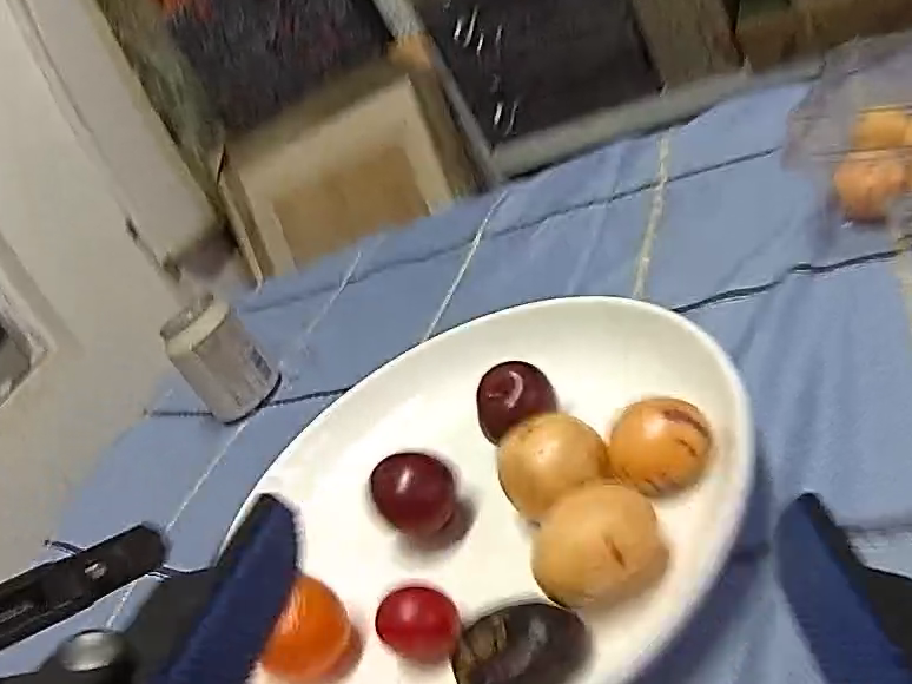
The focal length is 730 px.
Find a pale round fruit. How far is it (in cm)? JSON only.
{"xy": [543, 458], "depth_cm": 27.4}
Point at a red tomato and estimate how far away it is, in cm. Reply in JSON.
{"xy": [418, 623], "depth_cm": 24.6}
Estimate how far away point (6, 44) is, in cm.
119.3
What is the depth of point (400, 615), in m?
0.248
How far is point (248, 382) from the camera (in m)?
0.526
